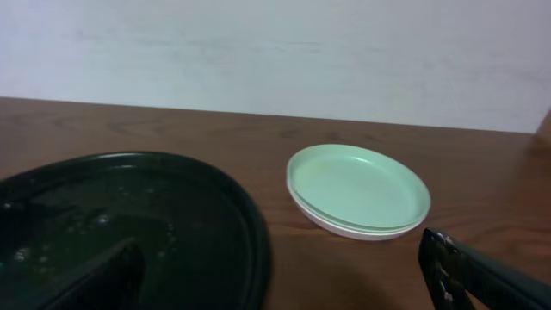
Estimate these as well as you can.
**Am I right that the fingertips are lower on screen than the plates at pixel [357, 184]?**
Yes

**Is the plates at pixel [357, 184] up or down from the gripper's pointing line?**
Down

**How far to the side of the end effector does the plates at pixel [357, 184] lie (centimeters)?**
Right 11.9 cm

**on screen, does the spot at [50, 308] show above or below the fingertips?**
Below

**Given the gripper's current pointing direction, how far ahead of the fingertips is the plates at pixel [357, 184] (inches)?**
10.8 in

